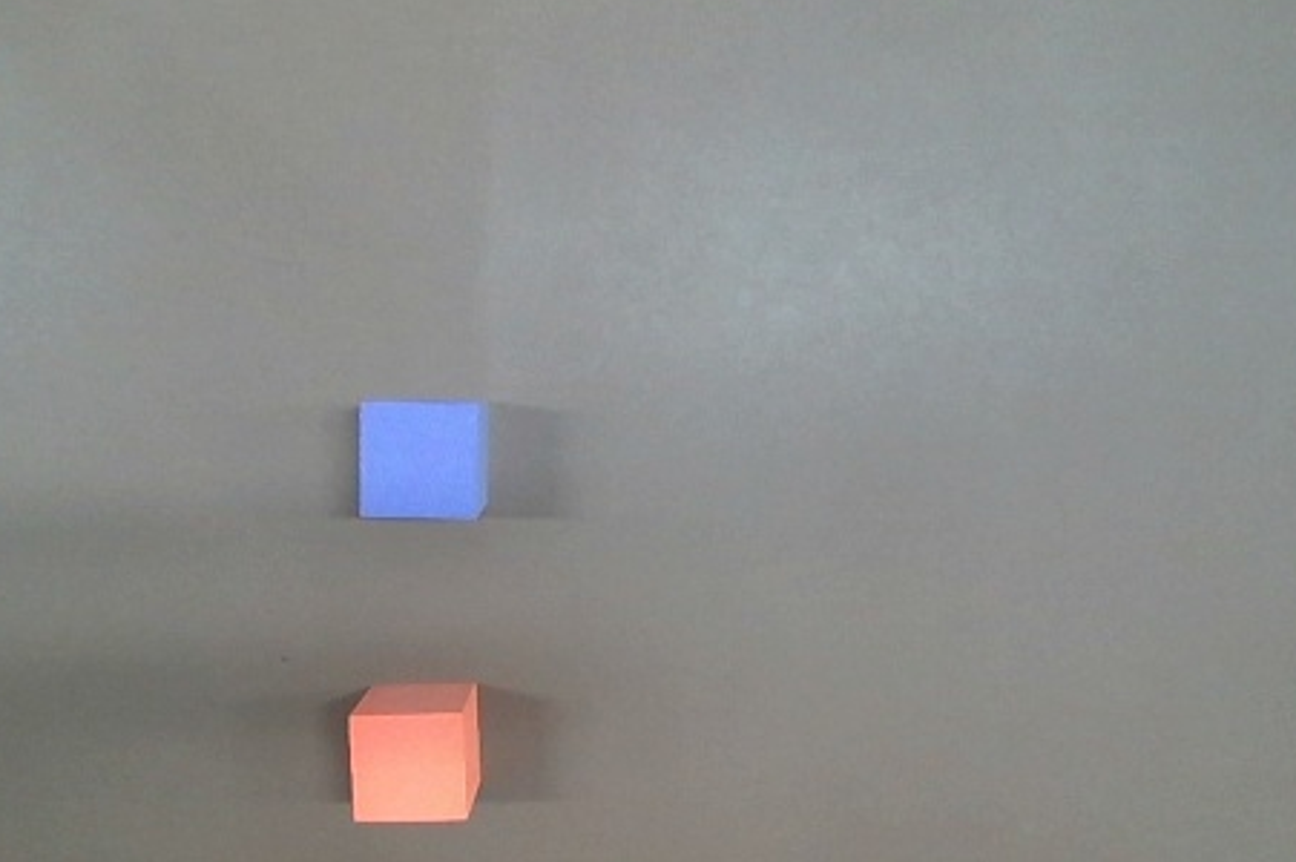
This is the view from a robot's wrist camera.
Q: Does the orange block @ [415, 737] come after or before the image centre in a right-to-left scan?
A: after
Q: Does the orange block @ [415, 737] come after or before the image centre in a left-to-right scan?
A: before
Q: If the photo were rotated 90 degrees clockwise, which would be further right: the orange block @ [415, 737] or the blue block @ [420, 446]?
A: the blue block
